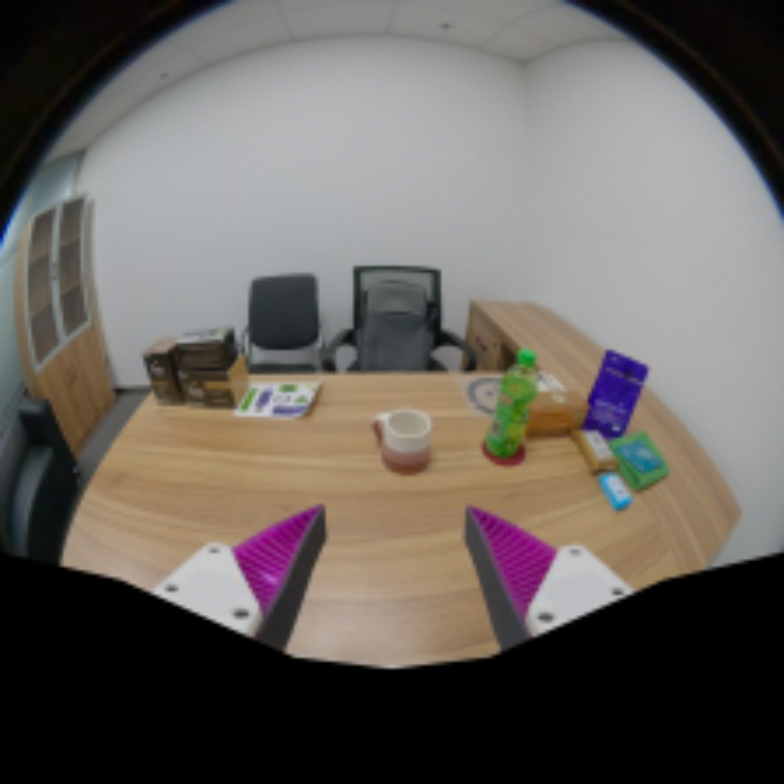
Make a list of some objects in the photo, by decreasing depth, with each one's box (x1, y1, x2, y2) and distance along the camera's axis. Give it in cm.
- black office chair: [242, 273, 322, 374]; 146.5 cm
- wooden cabinet: [466, 301, 514, 371]; 130.9 cm
- black office chair: [322, 266, 476, 371]; 128.0 cm
- white paper booklet: [234, 382, 322, 420]; 65.7 cm
- dark brown box: [178, 354, 248, 410]; 58.8 cm
- dark brown box: [144, 336, 186, 406]; 56.3 cm
- dark brown box: [178, 326, 238, 371]; 54.1 cm
- purple pouch: [581, 350, 648, 438]; 54.0 cm
- brown tissue box: [525, 392, 588, 438]; 53.8 cm
- brown snack package: [570, 430, 616, 472]; 48.7 cm
- ceramic mug: [374, 410, 430, 472]; 45.9 cm
- green plastic bottle: [486, 350, 539, 458]; 45.2 cm
- green packet: [609, 434, 668, 490]; 44.8 cm
- blue small packet: [598, 472, 634, 511]; 42.2 cm

